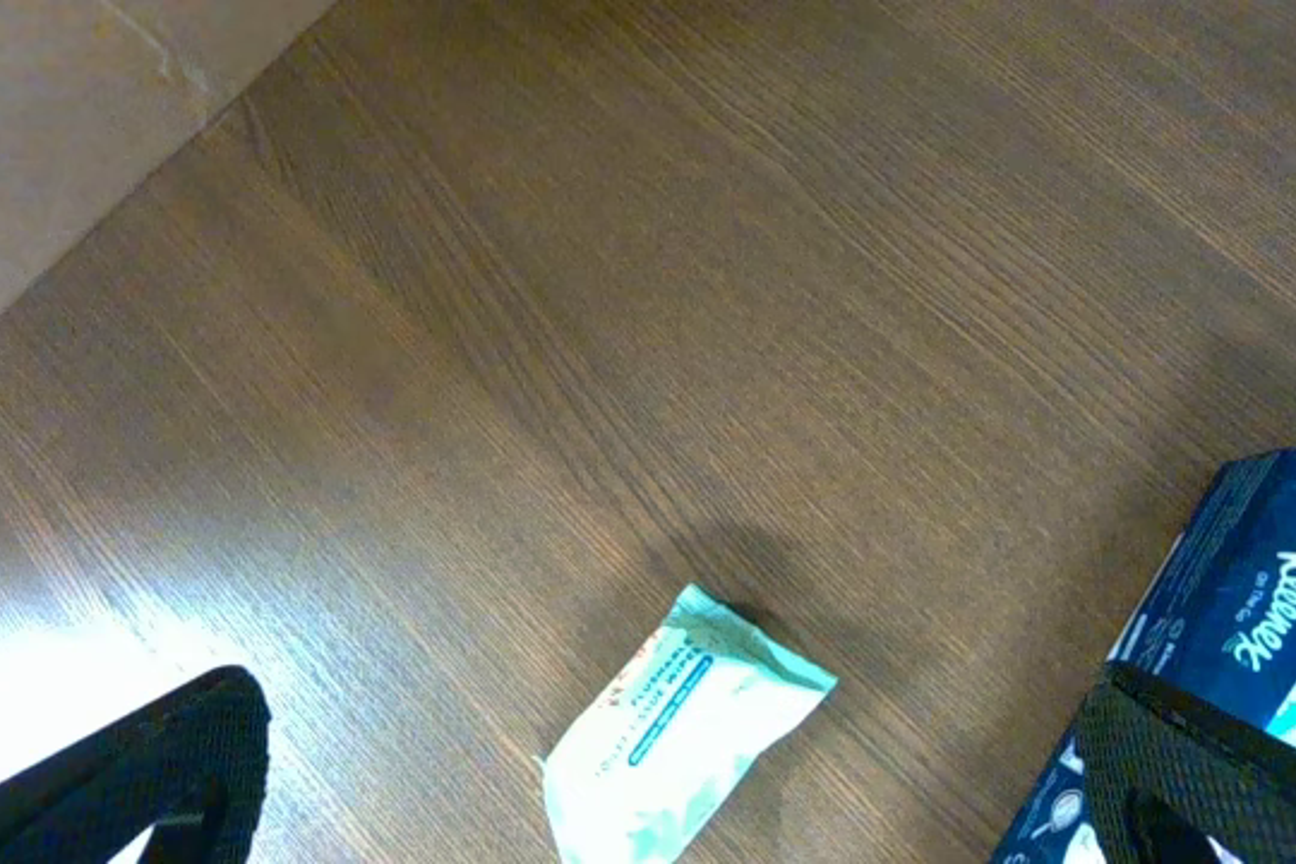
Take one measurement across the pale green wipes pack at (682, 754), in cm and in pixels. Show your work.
Real size ≈ 6.1 cm
Endpoints: (606, 691), (728, 792)
Size in pixels = sqrt((728 - 606)^2 + (792 - 691)^2) = 158 px
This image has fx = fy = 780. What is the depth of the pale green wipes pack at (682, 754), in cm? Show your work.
Depth = focal length * real size / size in pixels = 780 * 6.1 / 158 = 30.1 cm
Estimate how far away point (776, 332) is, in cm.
36.2
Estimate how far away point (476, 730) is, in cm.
34.1
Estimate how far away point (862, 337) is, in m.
0.357
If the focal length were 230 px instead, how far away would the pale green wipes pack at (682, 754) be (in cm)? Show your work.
Depth = focal length * real size / size in pixels = 230 * 6.1 / 158 = 8.9 cm
